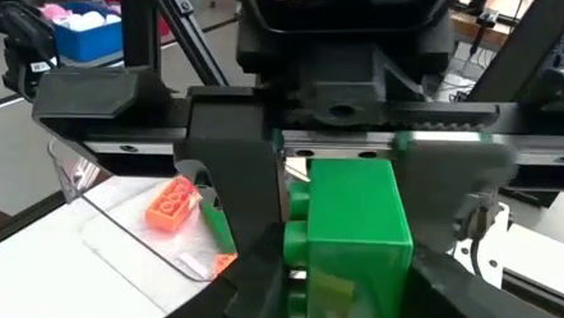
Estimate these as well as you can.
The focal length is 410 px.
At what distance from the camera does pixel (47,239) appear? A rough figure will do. Roughly 41cm from the viewpoint.
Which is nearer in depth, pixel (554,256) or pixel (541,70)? Pixel (541,70), it seems.
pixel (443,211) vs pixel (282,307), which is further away Pixel (443,211) is deeper.
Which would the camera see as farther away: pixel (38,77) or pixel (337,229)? That's pixel (38,77).
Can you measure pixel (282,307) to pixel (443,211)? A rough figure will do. Just about 6cm.
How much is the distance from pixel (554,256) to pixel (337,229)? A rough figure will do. Around 52cm.
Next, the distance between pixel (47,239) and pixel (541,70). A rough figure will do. Around 47cm.
